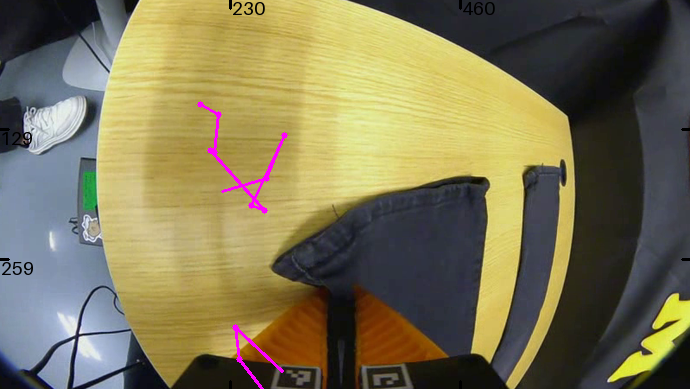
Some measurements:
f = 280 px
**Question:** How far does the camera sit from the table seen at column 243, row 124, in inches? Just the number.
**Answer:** 4.7

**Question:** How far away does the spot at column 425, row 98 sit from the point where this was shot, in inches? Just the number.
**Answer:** 7.2

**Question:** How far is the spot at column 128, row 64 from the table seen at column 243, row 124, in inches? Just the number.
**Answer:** 2.7

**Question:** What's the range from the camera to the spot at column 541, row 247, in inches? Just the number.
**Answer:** 13.2

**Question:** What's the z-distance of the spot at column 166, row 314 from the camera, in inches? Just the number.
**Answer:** 3.9

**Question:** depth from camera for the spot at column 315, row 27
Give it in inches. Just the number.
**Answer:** 5.4

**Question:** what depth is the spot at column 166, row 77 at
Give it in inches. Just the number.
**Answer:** 3.8

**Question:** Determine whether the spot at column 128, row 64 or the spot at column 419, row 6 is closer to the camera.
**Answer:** spot at column 128, row 64

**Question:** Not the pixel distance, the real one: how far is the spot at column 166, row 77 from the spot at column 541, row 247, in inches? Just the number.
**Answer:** 18.7

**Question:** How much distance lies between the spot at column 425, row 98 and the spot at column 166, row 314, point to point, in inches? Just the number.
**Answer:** 8.6

